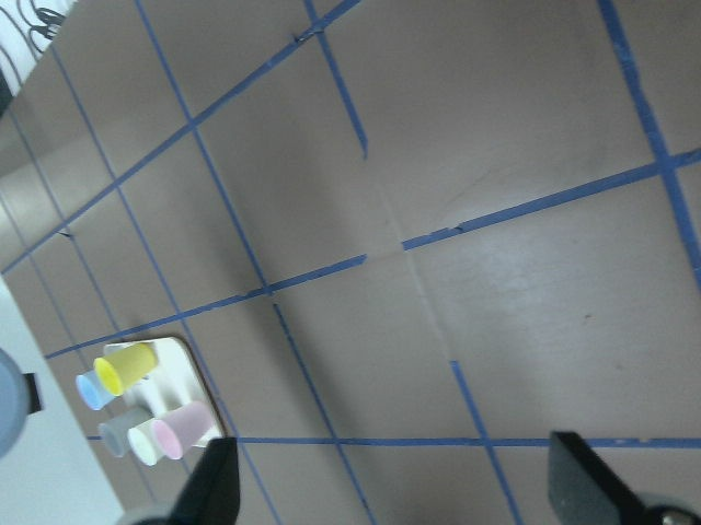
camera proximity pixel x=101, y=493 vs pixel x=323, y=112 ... pixel x=323, y=112
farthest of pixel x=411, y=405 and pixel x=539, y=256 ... pixel x=411, y=405
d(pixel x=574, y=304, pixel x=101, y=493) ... 1.40 m
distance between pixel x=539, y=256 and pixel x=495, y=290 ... 0.06 m
